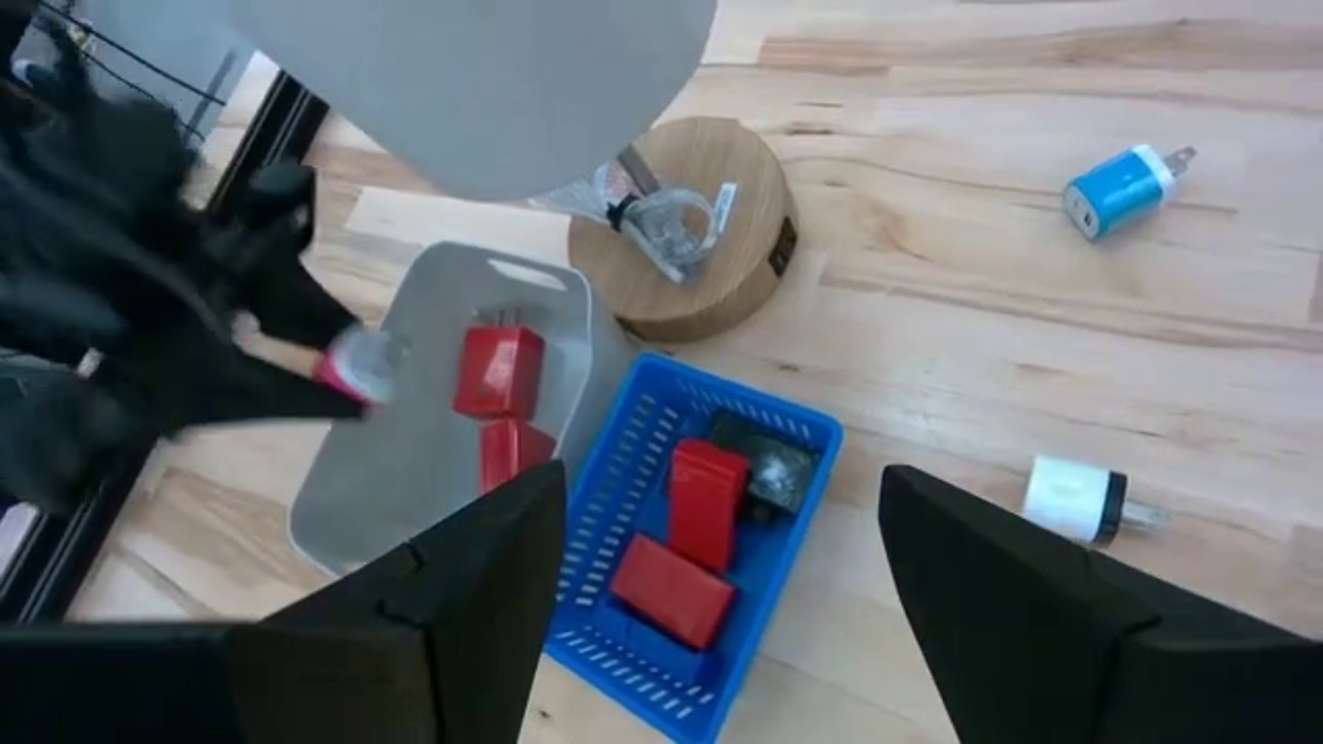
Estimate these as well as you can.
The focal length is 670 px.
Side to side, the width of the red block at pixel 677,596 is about 3.3 cm.
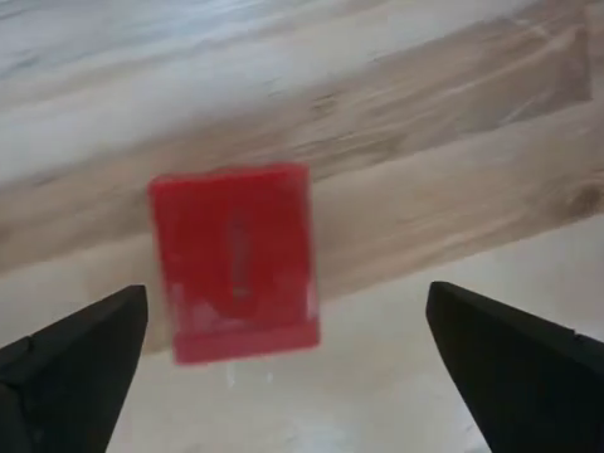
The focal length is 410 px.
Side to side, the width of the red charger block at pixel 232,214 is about 4.6 cm.
